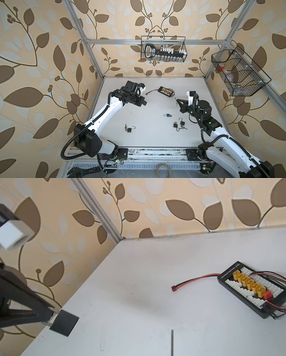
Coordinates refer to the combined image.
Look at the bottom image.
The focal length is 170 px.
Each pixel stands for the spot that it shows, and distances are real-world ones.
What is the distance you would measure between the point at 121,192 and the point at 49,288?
472mm

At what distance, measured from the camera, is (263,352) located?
0.253 metres

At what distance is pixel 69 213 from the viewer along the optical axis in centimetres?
82.8

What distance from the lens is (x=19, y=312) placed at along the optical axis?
11.11 inches

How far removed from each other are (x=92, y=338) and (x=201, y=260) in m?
0.380

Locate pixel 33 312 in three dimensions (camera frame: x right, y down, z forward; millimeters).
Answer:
(-153, 62, 275)

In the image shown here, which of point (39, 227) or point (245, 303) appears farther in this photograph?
point (39, 227)

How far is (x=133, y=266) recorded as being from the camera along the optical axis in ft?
2.228

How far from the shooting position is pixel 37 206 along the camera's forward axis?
749 millimetres

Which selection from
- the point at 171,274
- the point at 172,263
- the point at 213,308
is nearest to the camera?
the point at 213,308

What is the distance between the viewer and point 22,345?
72.0cm

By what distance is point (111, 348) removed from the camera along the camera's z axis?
0.448m

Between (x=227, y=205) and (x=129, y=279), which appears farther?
(x=129, y=279)

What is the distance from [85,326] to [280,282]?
0.542 metres

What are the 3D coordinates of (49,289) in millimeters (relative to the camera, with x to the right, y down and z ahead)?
(-371, 88, 780)

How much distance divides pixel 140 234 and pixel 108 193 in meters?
0.214

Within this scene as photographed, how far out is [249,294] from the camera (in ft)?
1.039
